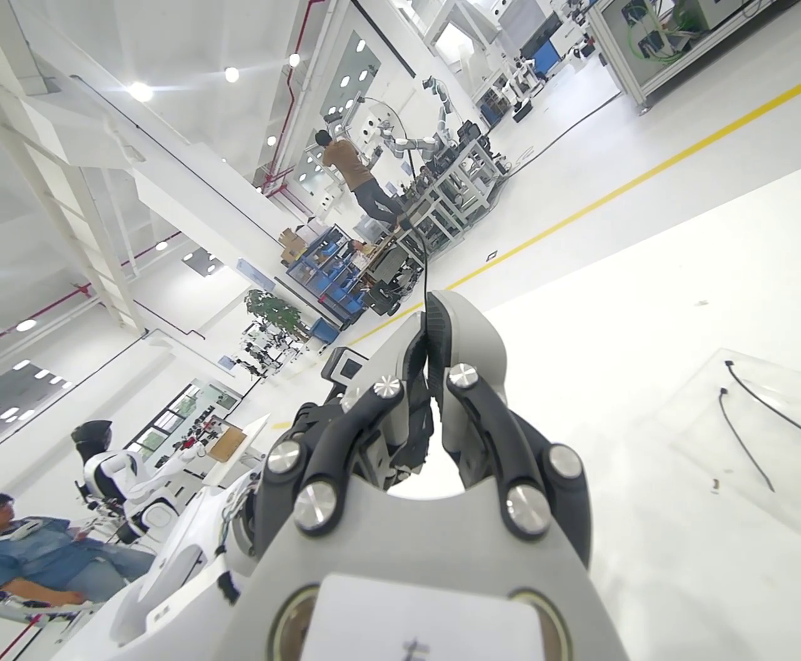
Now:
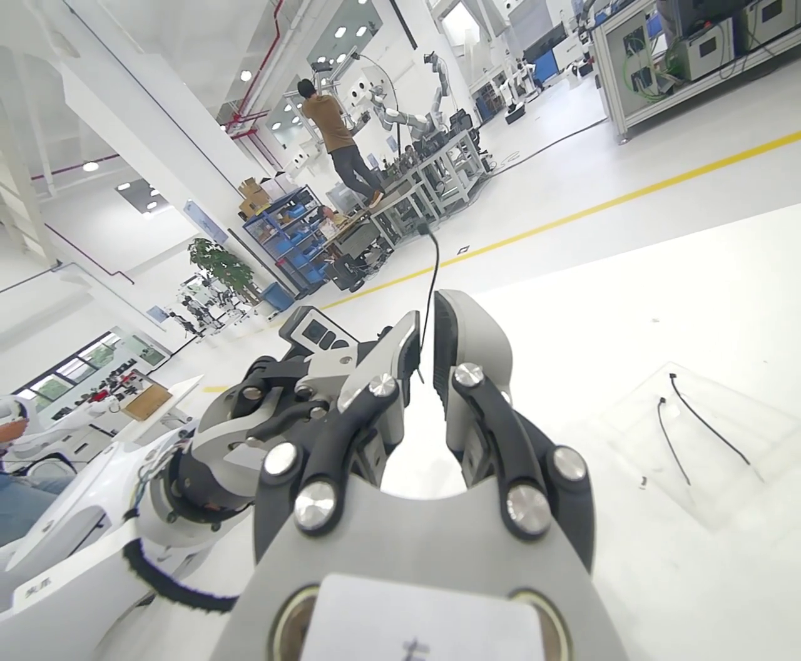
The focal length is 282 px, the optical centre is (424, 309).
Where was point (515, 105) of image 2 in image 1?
[521, 102]
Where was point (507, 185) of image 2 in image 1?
[526, 182]
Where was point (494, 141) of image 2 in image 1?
[506, 143]
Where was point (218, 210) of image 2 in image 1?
[264, 262]
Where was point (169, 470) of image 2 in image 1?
[245, 509]
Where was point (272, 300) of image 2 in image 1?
[320, 334]
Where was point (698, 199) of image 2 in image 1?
[745, 152]
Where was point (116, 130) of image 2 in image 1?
[176, 212]
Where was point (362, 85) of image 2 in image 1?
[371, 123]
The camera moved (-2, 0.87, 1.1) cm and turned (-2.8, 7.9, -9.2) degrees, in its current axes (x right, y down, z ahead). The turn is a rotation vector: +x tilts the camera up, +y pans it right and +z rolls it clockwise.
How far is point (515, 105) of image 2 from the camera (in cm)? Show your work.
In image 1: (521, 102)
Lens distortion: small
With the camera's turn undone = (521, 102) rotated by (2.8, -7.9, 9.2) degrees = (514, 105)
Parallax in x = 514 - 515 = -1 px, too small to triangulate
Depth by eye ≈ 536.7 cm
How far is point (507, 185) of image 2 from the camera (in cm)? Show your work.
In image 1: (526, 182)
Lens distortion: small
With the camera's turn undone = (526, 182) rotated by (2.8, -7.9, 9.2) degrees = (505, 186)
Parallax in x = 505 - 507 = -2 px, too small to triangulate
Depth by eye ≈ 364.8 cm
